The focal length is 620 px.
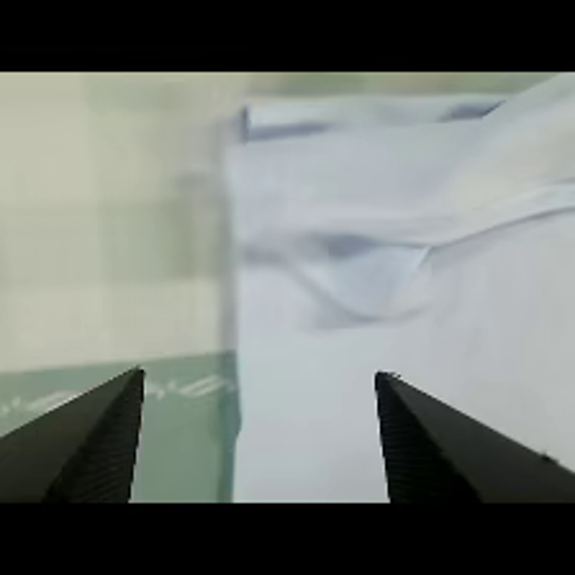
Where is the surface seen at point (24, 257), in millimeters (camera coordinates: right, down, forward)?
(-99, -16, 252)

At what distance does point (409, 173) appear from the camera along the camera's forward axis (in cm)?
29.1

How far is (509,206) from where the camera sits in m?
0.316

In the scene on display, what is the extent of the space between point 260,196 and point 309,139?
0.107 feet

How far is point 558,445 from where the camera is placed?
391mm

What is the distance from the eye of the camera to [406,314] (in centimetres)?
32.1

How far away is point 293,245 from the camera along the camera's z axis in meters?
0.286

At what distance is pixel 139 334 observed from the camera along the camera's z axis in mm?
279

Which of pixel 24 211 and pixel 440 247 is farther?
pixel 440 247

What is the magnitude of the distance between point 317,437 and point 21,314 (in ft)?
0.537

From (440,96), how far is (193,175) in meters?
0.119

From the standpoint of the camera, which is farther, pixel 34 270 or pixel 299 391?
pixel 299 391

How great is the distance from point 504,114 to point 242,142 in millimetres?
131

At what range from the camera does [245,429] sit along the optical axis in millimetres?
316

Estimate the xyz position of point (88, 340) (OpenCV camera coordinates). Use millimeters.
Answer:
(-79, 19, 273)

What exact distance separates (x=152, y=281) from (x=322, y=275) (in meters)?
0.081

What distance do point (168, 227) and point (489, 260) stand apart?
0.170m

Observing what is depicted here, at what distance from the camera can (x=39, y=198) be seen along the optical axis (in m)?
0.245

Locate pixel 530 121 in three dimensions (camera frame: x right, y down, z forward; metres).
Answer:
(0.128, -0.086, 0.301)

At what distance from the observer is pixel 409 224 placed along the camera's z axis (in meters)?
0.301
